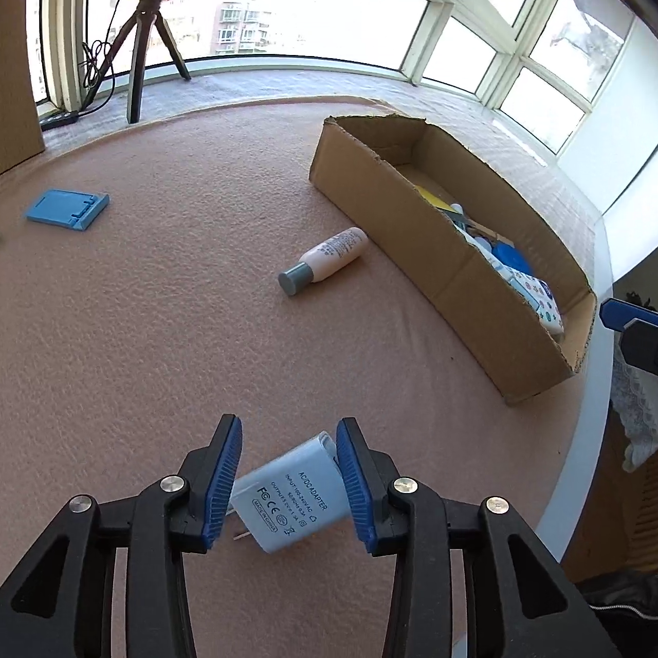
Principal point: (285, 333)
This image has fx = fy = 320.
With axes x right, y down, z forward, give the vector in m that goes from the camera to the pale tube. 0.019, -0.047, 0.190
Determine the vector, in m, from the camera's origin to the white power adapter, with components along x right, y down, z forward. 0.000, 0.059, 0.107
